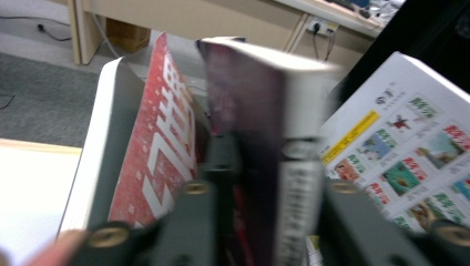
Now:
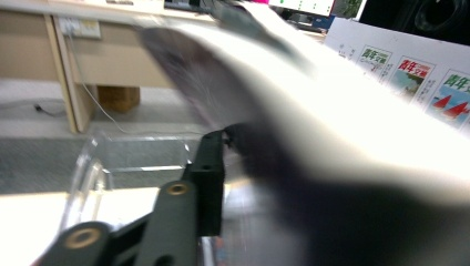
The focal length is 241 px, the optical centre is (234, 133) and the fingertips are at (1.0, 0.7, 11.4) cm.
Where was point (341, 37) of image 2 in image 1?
[396, 75]
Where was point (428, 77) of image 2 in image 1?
out of view
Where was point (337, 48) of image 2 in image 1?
[387, 84]
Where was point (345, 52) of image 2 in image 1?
[394, 91]
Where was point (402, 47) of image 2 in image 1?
[456, 110]
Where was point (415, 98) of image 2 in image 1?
[447, 165]
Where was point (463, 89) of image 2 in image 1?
out of view
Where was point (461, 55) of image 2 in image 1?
out of view
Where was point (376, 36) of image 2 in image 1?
[432, 89]
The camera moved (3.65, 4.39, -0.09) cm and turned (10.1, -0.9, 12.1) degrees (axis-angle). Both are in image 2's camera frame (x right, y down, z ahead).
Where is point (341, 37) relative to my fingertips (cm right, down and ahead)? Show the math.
Match in image 1: (396, 75)
Lens distortion: small
Corrected for the turn = (396, 75) rotated by (-10.1, 0.9, -12.1) degrees = (384, 86)
Shift in y = 86 − 37 = 49 px
Pixels from centre = 86 − 133 = -47 px
Depth = (focal length × move down − pixels from centre × move ahead) / shift = (241 × 4.39 − (-47) × (-0.09)) / 49 = (1057.99 − 4.23) / 49 = 1053.76 / 49 = 21.5 cm
Right of the camera = (x − centre x) × depth / focal length = (341 − 234) × 21.5 / 241 = 9.5 cm
Down from the camera = (y − centre y) × depth / focal length = (37 − 133) × 21.5 / 241 = -8.6 cm
Offset = (right, down, depth) − fingertips = (9.5, -8.6, 21.5) − (1.0, 0.7, 11.4) = (8.5, -9.3, 10.1) cm
Between the fingers? no
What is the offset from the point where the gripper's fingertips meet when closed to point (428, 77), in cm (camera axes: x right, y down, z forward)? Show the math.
Match in image 1: out of view, so can't triangulate
Estimated depth ≈ 15.8 cm
Right of the camera ≈ 12.9 cm
Down from the camera ≈ -3.7 cm
Offset = (right, down, depth) − fingertips = (12.9, -3.7, 15.8) − (1.0, 0.7, 11.4) = (11.9, -4.4, 4.4) cm
Between the fingers? no
